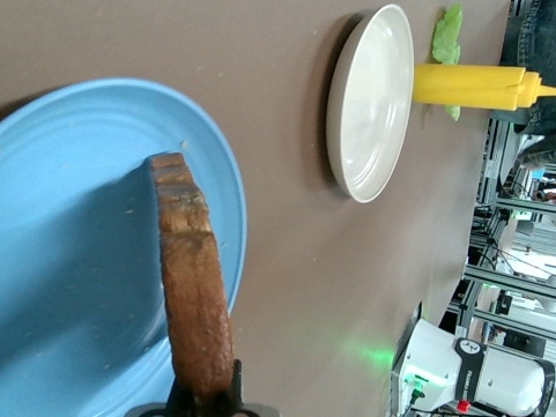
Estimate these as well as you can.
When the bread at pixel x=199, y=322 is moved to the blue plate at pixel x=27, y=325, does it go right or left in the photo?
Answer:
Left.
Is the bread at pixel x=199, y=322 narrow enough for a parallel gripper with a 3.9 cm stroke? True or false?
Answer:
True.
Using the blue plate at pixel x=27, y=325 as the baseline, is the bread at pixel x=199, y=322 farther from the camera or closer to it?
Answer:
Closer.
